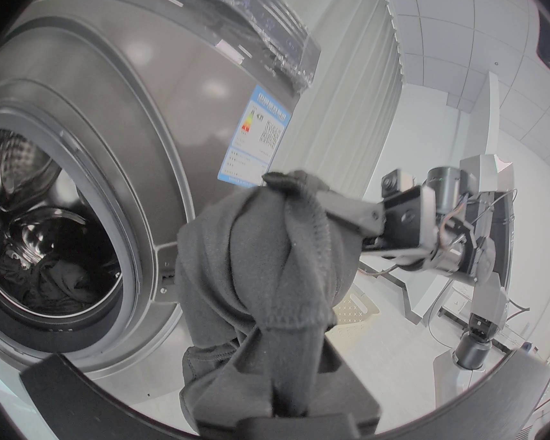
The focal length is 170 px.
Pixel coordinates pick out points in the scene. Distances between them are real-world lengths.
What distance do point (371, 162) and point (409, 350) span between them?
1.935 m

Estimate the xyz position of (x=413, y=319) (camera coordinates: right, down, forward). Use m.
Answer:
(1.307, 0.947, 1.130)

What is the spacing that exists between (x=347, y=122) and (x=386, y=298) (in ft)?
5.746

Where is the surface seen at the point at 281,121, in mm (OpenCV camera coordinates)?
(8, -124, 192)

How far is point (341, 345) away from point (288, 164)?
2.825 feet

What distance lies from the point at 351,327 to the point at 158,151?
0.625m

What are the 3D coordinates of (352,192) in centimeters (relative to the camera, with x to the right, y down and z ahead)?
(86.1, -30.9, 173.0)

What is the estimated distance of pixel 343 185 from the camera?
1465 millimetres

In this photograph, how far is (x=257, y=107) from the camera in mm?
160

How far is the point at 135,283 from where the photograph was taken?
15.1cm

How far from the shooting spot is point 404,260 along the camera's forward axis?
0.427ft

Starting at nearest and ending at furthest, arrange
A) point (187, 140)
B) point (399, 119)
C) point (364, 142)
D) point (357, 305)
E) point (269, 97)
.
1. point (187, 140)
2. point (269, 97)
3. point (357, 305)
4. point (364, 142)
5. point (399, 119)

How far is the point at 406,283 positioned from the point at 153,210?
2625 mm

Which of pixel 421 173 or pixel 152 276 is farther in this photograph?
pixel 421 173

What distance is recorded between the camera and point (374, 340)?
80.0cm

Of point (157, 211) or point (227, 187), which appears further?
point (227, 187)

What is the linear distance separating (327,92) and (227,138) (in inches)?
36.81

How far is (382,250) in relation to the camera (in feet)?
0.396

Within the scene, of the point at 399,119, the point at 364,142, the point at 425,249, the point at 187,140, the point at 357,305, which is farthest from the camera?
the point at 399,119

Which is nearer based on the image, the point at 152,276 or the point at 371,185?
the point at 152,276

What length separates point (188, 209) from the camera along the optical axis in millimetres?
166

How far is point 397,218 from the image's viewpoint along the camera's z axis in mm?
112

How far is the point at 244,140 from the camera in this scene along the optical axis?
0.171 meters
